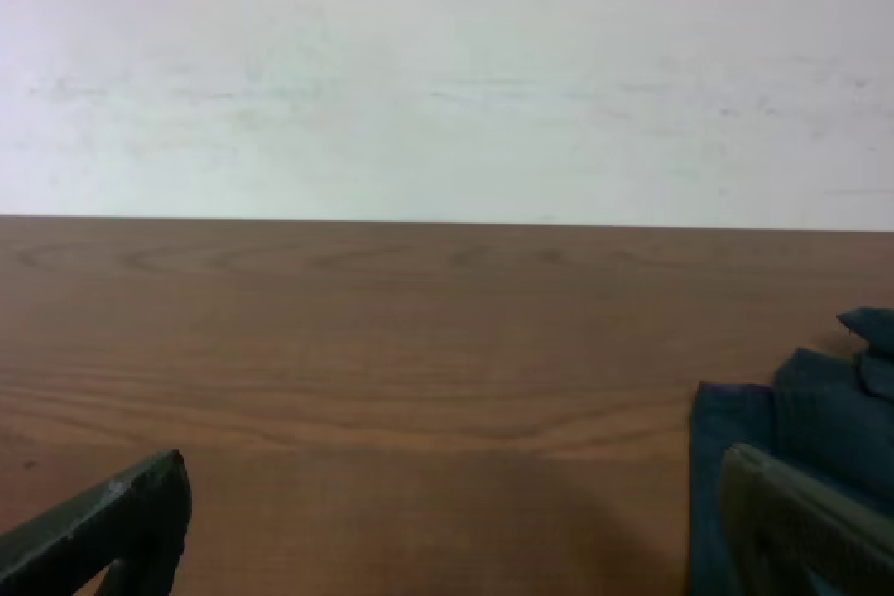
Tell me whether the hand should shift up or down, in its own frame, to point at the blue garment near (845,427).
down
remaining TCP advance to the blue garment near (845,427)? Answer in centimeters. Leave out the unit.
16.8
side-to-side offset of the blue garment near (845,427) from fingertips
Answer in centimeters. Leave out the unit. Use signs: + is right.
+21.9
